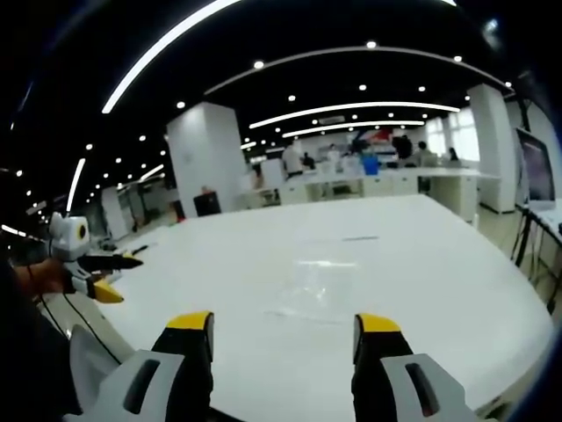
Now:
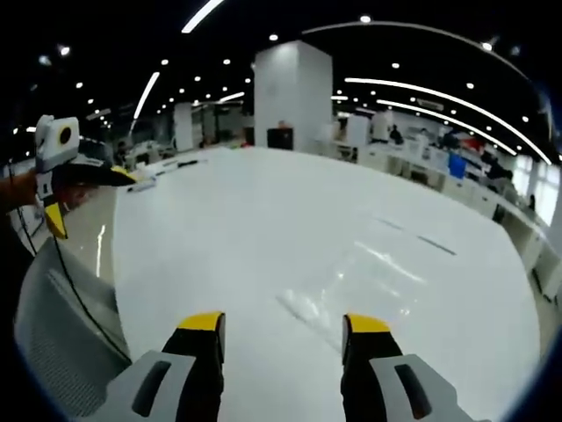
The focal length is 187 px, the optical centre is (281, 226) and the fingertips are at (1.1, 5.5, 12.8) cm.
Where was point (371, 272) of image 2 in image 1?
[319, 276]
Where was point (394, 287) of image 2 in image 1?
[338, 281]
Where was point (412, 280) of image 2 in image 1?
[353, 272]
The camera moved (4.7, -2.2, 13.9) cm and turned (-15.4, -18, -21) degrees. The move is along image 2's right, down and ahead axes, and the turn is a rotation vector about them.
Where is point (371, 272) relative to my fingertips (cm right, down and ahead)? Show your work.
In image 1: (319, 276)
Lens distortion: too large to triangulate
Depth ≈ 29.1 cm
Right of the camera ≈ 15.7 cm
Down from the camera ≈ 7.9 cm
Offset = (right, down, depth) - fingertips = (15.7, 7.9, 29.1) - (1.1, 5.5, 12.8) = (14.6, 2.4, 16.3) cm
Would closing now pinch that exact spot? no
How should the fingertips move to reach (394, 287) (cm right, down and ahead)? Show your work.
In image 1: (338, 281)
Lens distortion: too large to triangulate
Depth ≈ 25.8 cm
Right of the camera ≈ 18.8 cm
Down from the camera ≈ 10.1 cm
Offset = (right, down, depth) - fingertips = (18.8, 10.1, 25.8) - (1.1, 5.5, 12.8) = (17.7, 4.6, 13.0) cm
Would closing now pinch that exact spot? no
